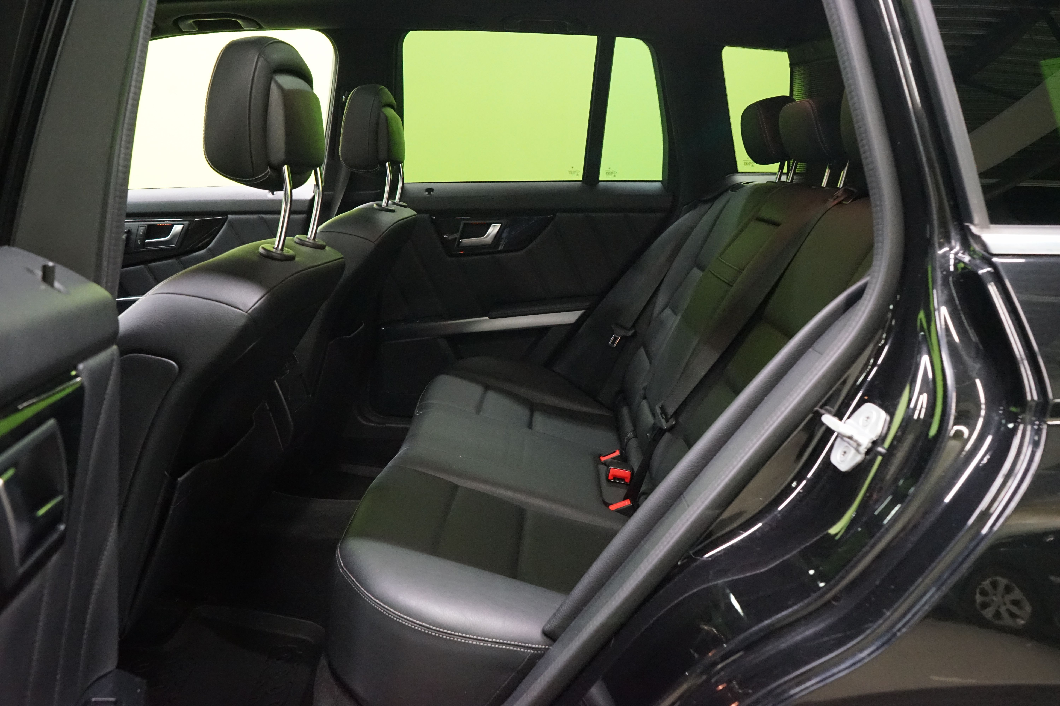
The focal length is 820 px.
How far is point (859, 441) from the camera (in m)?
0.814
